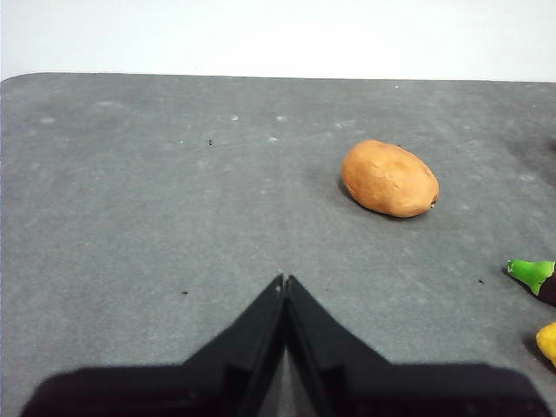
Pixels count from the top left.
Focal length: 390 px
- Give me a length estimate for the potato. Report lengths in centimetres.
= 8.9
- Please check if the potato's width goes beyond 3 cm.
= Yes.
